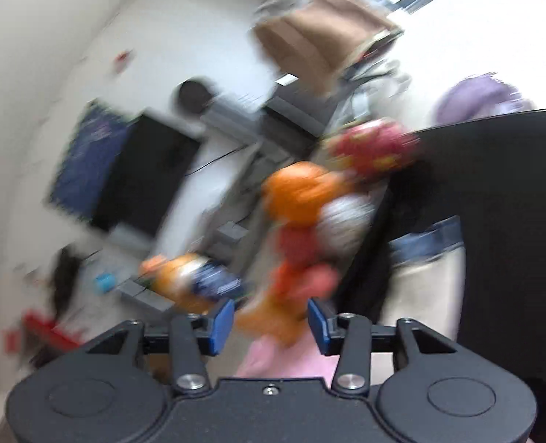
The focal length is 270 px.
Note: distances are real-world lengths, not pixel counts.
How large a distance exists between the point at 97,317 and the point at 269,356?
2.555 meters

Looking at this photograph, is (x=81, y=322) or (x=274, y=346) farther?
(x=81, y=322)

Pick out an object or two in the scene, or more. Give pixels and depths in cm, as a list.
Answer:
- cream cloth [428, 290]: 26.1 cm

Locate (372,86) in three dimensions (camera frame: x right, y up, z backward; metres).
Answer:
(0.699, 0.965, -1.675)

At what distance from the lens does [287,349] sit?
1.514 ft

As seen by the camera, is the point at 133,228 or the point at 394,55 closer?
the point at 394,55

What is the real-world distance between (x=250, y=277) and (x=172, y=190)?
1013 millimetres

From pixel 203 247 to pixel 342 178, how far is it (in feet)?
6.520

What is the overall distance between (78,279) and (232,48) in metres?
2.637

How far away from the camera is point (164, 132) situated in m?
2.205

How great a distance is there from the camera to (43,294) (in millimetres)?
2073

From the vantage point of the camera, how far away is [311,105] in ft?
6.789

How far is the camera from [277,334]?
1.468 ft

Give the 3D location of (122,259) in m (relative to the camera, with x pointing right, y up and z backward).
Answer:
(-1.396, -0.333, -2.252)

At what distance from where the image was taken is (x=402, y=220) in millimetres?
368

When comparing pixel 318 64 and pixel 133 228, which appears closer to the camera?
pixel 318 64

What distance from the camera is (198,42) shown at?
7.170 ft

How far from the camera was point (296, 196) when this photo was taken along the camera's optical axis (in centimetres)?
38.9
